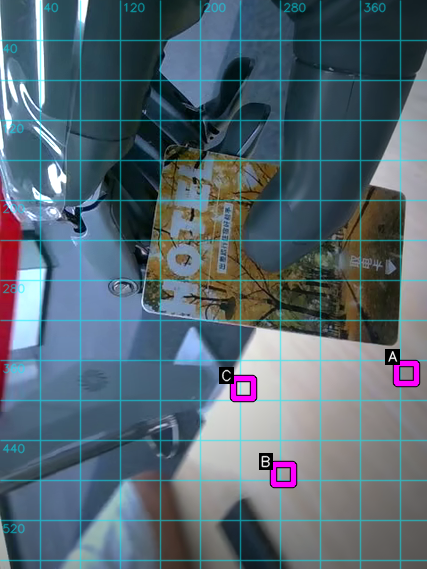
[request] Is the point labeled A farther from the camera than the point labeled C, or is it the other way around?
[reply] The point labeled C
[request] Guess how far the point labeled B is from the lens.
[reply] 33.8 cm
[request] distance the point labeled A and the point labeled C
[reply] 15.6 cm
